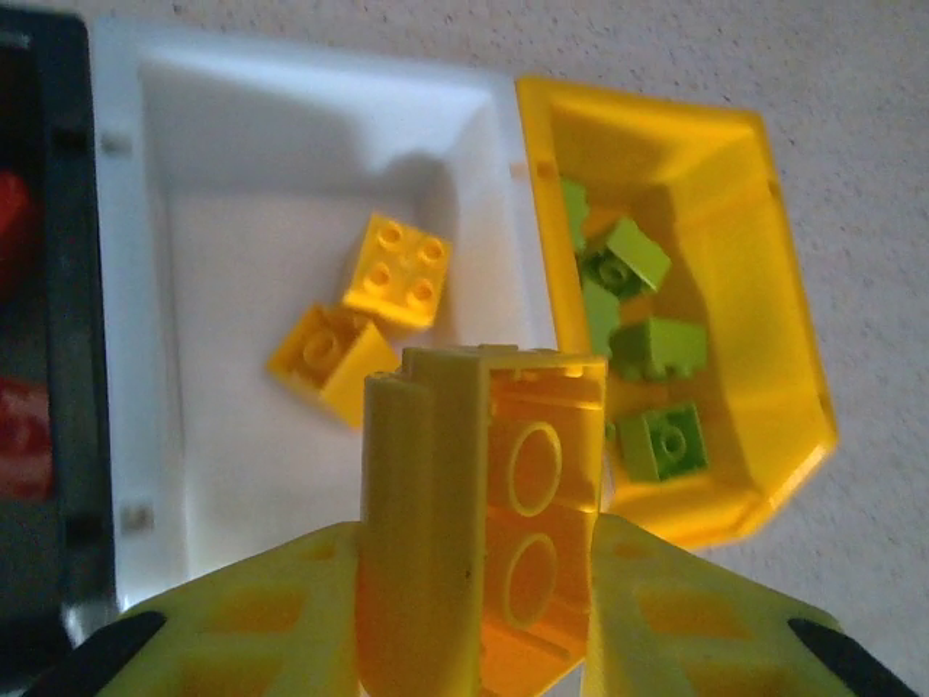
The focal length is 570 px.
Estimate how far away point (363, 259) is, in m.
0.194
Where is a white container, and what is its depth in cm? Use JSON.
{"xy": [250, 153], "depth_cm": 19.2}
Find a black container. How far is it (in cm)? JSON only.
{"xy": [50, 359], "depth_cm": 12.3}
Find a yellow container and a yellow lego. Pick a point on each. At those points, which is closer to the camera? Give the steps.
Yellow container: pixel (688, 170), depth ≈ 25.9 cm
Yellow lego: pixel (401, 267), depth ≈ 19.9 cm
Depths: 19.9 < 25.9
Closer: yellow lego
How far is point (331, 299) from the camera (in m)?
0.226
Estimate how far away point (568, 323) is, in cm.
17.7
